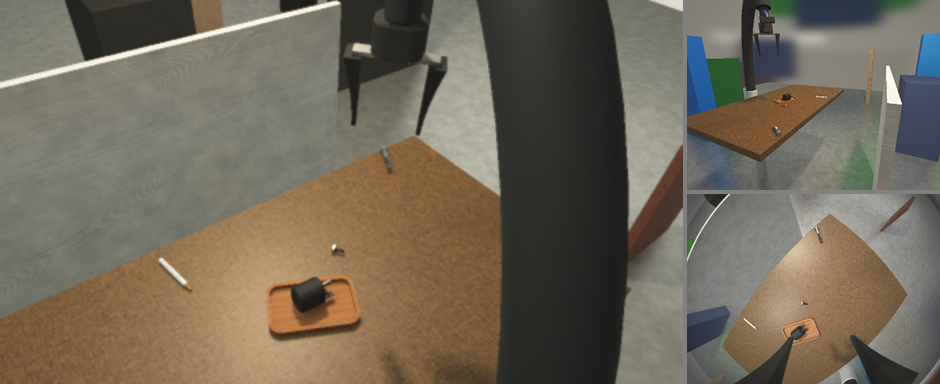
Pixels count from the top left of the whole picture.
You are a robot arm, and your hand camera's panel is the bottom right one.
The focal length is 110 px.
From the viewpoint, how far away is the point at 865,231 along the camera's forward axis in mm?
1240

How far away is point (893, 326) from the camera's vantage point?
1263mm

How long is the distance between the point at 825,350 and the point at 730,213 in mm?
752

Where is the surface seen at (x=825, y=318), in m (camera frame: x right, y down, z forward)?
(0.048, 0.119, 0.429)

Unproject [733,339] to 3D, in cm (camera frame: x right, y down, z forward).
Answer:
(-45.4, 28.6, 45.3)

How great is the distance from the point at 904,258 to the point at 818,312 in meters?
1.681

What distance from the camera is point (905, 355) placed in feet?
4.147

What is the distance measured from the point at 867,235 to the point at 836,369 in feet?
4.958

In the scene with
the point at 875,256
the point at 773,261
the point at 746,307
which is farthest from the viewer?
the point at 773,261

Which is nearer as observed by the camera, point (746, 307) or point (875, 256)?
point (875, 256)

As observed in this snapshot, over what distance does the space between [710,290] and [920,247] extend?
110.75 inches

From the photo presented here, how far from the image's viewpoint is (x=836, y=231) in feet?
1.365

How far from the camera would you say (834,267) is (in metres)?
0.421

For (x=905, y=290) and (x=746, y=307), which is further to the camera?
(x=905, y=290)

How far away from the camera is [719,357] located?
4.637 ft

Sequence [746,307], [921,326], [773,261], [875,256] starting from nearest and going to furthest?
[875,256]
[746,307]
[773,261]
[921,326]

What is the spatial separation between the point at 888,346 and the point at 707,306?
224.3 centimetres

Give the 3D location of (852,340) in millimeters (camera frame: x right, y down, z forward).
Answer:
(55, 74, 137)

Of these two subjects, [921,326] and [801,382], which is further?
[921,326]

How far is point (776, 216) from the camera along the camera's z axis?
0.575 m

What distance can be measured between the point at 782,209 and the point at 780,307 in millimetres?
606

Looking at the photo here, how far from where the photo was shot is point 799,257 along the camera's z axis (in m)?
0.426

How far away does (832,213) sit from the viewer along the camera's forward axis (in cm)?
124.9
